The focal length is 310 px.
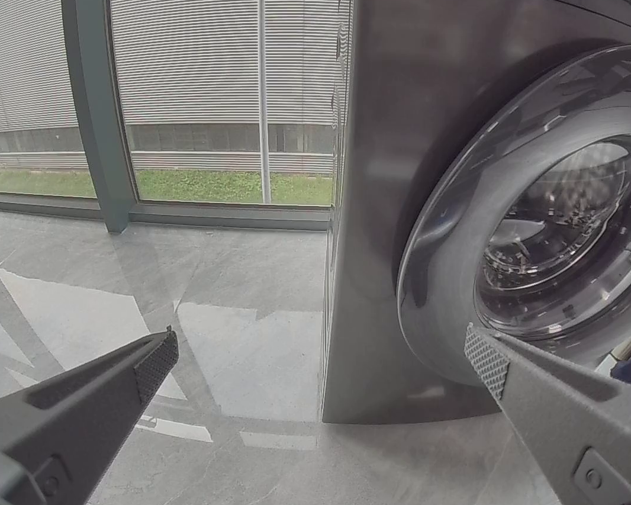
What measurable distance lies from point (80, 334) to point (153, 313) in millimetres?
211

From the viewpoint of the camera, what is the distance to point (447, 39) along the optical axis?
0.183m

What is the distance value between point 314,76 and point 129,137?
0.729 meters

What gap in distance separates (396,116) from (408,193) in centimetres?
7.3

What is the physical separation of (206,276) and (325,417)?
55.5cm

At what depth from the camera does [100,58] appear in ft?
2.453

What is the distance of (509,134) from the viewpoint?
0.198 meters

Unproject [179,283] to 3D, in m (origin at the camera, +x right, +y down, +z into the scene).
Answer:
(-0.409, 0.106, 0.901)

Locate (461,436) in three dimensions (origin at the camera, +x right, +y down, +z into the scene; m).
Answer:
(0.292, 0.391, 0.575)

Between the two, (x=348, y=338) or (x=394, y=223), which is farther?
(x=348, y=338)

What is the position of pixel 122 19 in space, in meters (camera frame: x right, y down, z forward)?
(-0.657, -0.735, 0.722)

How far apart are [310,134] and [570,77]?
886mm

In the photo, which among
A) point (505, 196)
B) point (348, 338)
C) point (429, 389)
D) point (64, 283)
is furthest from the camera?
point (64, 283)

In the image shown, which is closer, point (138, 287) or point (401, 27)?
point (401, 27)

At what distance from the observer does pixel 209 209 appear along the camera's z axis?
3.749 ft

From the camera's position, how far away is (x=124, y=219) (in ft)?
3.593

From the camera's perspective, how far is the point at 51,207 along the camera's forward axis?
110.7cm

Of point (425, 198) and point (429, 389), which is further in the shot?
point (429, 389)

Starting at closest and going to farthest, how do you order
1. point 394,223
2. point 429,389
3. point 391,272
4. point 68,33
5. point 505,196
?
point 505,196
point 394,223
point 391,272
point 429,389
point 68,33

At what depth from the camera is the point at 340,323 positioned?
15.20 inches

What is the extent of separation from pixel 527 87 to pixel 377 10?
127mm

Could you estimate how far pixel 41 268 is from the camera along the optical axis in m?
0.875

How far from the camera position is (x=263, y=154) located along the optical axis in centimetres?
103.1
